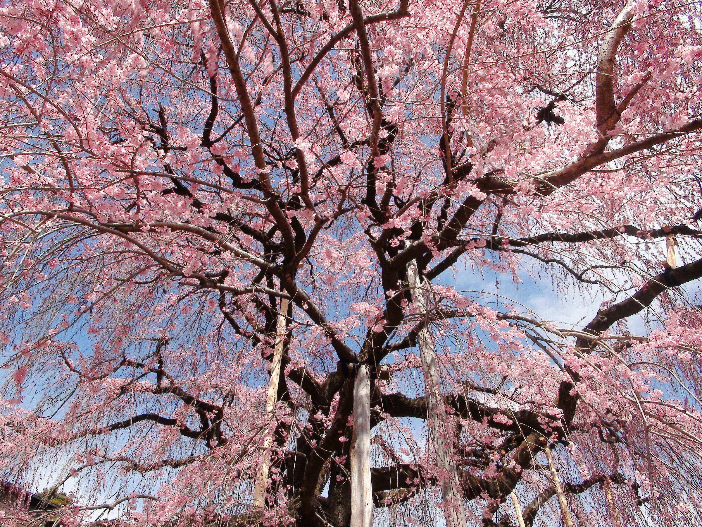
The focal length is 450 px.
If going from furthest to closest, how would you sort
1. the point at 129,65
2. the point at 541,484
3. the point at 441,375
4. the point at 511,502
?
1. the point at 511,502
2. the point at 541,484
3. the point at 441,375
4. the point at 129,65

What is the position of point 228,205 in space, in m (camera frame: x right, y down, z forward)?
(-0.96, -0.45, 3.47)

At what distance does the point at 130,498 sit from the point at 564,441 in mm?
4476

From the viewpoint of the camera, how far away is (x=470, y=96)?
304cm

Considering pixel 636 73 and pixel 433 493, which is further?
pixel 433 493

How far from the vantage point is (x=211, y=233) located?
3.26 meters

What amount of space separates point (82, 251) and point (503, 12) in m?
3.87

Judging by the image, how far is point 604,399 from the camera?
142 inches

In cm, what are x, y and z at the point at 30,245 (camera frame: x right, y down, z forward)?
(-159, -9, 220)

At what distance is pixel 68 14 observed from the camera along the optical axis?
113 inches

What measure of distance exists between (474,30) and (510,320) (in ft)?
7.61

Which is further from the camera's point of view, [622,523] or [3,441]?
[3,441]

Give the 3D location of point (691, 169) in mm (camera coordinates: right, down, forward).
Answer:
(2802, -774, 3700)

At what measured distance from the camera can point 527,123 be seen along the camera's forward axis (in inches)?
132

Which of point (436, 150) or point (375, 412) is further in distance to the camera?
point (375, 412)

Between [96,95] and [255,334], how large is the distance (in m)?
2.77

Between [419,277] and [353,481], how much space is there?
2294 millimetres

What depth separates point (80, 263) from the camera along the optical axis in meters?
3.25

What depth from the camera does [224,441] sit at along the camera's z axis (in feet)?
15.3

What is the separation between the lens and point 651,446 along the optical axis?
3.68 m

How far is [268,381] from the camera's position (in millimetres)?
5137

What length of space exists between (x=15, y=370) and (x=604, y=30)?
4.31 m

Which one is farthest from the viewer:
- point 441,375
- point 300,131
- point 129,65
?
point 300,131
